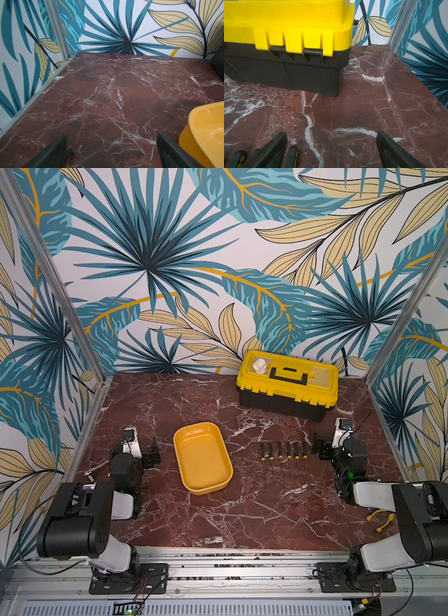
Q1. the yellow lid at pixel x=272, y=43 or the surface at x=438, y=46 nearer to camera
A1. the yellow lid at pixel x=272, y=43

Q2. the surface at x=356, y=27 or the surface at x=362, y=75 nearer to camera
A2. the surface at x=362, y=75

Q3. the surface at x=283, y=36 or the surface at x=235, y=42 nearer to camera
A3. the surface at x=283, y=36

